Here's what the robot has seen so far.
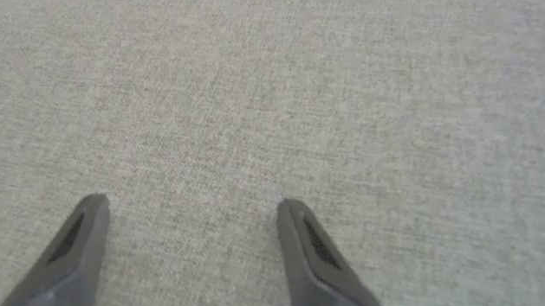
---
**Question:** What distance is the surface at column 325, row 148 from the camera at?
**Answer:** 119 mm

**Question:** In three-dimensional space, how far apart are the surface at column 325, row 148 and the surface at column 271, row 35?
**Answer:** 59 mm

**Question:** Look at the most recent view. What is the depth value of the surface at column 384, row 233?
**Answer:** 101 mm

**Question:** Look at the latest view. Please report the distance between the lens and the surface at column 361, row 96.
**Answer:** 133 mm

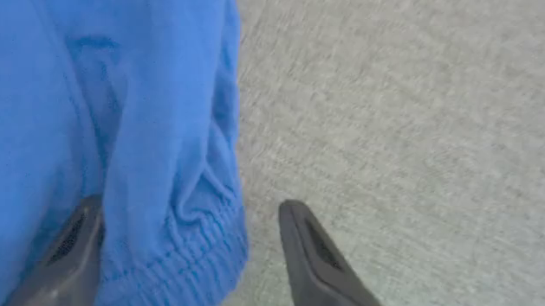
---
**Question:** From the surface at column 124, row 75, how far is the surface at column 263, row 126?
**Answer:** 42 mm

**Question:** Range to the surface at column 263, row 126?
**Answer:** 125 mm

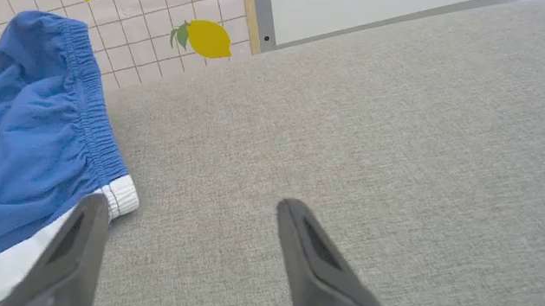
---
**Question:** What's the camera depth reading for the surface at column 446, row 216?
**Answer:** 211 mm

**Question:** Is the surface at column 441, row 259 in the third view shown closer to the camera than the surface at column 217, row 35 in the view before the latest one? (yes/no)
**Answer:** No

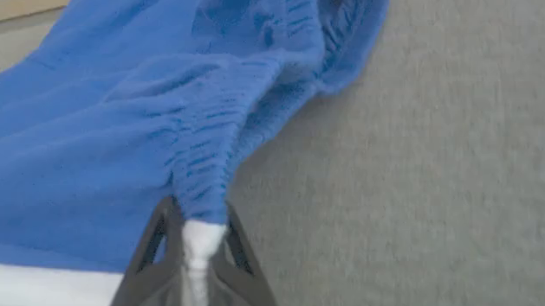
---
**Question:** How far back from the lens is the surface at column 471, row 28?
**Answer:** 209 mm

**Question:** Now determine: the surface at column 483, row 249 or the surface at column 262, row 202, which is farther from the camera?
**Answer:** The surface at column 262, row 202

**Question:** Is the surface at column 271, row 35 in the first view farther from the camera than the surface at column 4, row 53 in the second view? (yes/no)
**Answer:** Yes

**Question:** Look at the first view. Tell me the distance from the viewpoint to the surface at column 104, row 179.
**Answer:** 111 mm

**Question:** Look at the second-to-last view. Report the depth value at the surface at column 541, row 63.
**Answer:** 318 mm

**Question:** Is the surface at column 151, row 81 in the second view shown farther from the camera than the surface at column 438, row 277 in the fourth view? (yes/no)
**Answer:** No

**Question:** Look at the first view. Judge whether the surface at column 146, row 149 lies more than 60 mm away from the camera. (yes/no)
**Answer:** Yes

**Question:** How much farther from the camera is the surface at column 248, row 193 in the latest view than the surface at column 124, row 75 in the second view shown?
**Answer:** 92 mm

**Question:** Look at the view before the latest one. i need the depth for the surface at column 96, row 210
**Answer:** 91 mm

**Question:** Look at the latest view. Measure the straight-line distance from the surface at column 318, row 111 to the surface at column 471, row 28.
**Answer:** 73 mm

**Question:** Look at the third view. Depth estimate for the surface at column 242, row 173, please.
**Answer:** 246 mm

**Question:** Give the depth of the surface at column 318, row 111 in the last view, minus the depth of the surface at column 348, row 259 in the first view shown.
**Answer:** 113 mm

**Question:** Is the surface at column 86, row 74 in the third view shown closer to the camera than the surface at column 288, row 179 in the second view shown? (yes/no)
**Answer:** No

